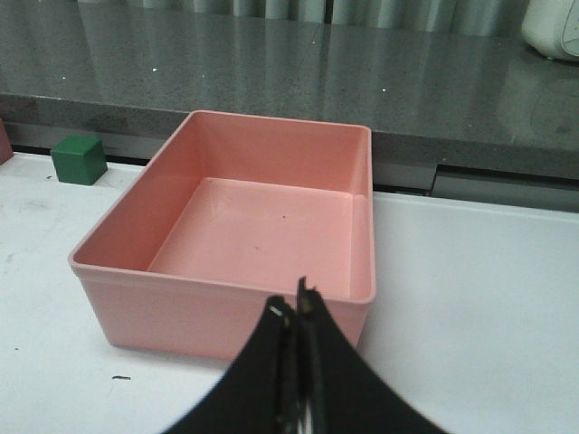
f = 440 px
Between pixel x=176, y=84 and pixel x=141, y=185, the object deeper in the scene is pixel x=176, y=84.
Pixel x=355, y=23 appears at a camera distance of one thousand one hundred thirty-seven millimetres.
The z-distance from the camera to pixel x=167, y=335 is three hundred seventy-nine millimetres.
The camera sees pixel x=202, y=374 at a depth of three hundred eighty-three millimetres.
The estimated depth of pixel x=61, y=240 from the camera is five hundred twenty-two millimetres.
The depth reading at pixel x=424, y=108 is six hundred seventy millimetres.
